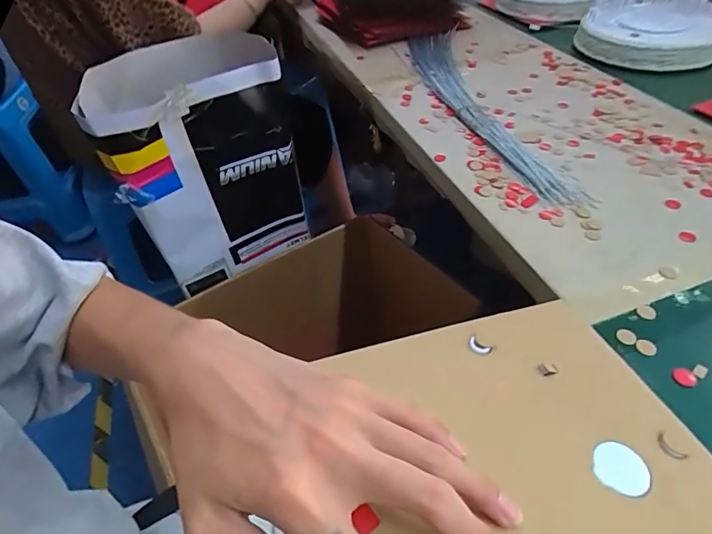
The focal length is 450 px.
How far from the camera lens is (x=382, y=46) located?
839 millimetres

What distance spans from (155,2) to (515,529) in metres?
0.99

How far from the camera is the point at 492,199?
0.48 meters

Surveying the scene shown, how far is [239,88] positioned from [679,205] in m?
0.63

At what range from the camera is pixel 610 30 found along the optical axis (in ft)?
2.29

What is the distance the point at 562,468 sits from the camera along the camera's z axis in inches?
8.89

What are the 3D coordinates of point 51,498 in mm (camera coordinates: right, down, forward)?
(-232, 176, 338)

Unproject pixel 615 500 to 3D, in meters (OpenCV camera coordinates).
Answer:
(0.125, 0.113, 0.215)

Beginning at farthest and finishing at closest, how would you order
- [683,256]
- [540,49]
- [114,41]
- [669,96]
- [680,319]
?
[114,41] > [540,49] > [669,96] > [683,256] > [680,319]

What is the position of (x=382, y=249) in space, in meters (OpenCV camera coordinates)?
(0.057, -0.037, 0.956)

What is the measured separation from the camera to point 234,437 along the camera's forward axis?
0.19 meters

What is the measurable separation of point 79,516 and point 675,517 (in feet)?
1.33

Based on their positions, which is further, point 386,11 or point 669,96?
point 386,11

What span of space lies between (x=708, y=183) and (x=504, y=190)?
20.2 centimetres

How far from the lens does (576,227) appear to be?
1.422ft

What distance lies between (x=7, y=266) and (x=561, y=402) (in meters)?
0.36

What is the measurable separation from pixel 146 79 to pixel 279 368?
82.0 centimetres

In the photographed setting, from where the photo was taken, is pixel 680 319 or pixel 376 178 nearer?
pixel 680 319

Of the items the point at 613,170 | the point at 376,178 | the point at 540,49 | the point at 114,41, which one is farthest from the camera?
the point at 376,178

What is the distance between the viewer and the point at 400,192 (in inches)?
68.47

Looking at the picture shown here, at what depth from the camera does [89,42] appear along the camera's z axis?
85.1 cm

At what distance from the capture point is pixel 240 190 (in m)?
0.81

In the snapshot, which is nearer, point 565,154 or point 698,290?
point 698,290
